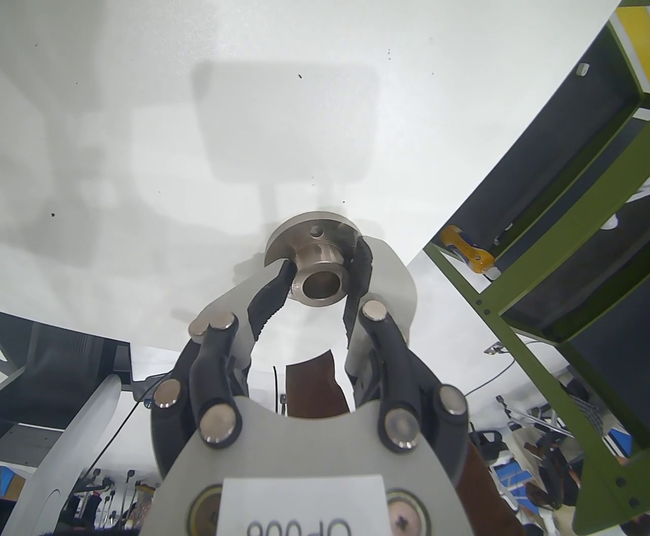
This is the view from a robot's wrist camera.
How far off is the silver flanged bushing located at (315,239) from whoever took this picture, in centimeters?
roughly 11.9 centimeters
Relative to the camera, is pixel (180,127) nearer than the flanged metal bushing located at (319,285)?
yes
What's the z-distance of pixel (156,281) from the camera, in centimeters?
roughly 13.3 centimeters
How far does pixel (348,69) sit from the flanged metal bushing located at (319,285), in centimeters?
roughly 8.8 centimeters
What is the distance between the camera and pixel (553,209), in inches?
roughly 28.0 inches
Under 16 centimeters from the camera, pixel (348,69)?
yes
